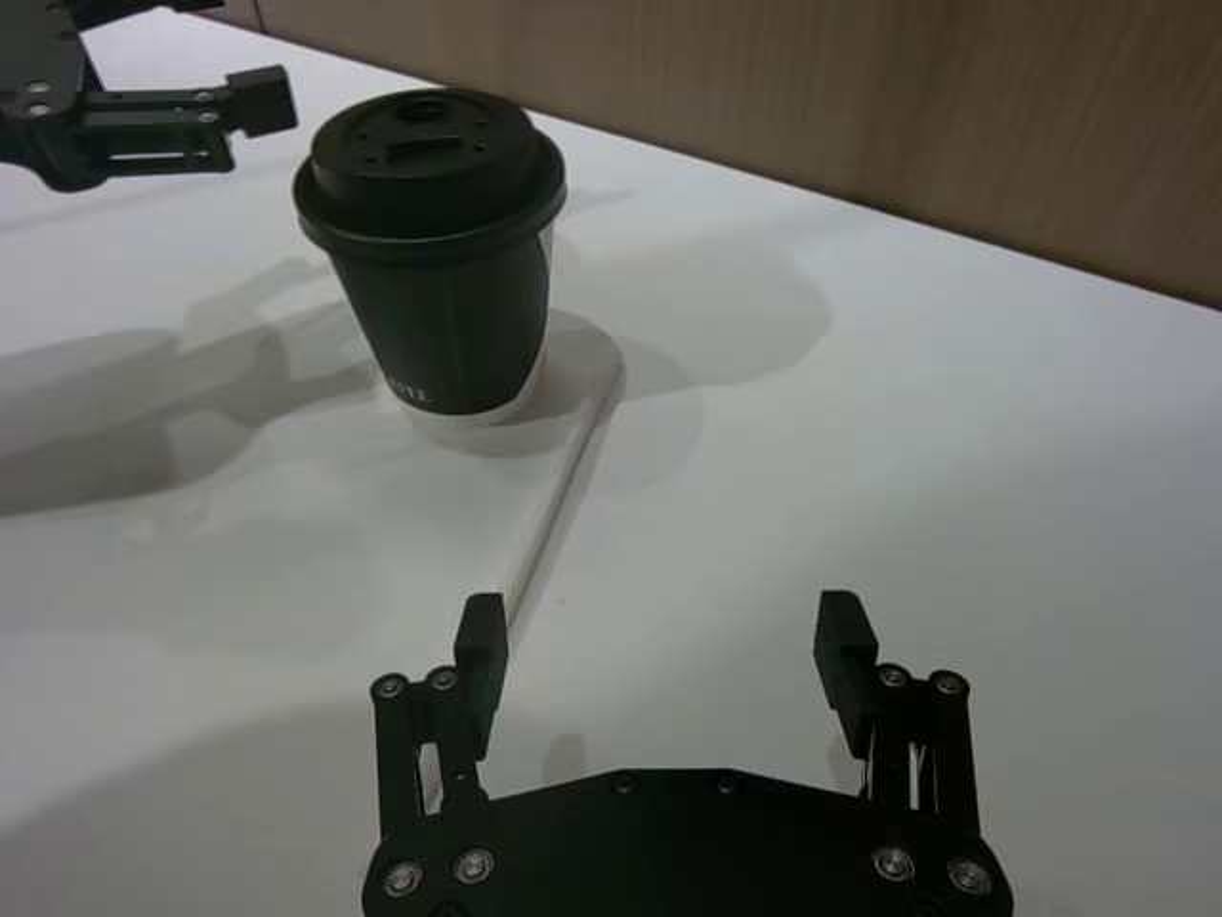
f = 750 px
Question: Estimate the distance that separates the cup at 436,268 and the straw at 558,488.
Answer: About 9.7 cm.

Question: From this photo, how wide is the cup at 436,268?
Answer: 8.0 cm

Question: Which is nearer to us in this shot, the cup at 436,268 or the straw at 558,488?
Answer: Going with the cup.

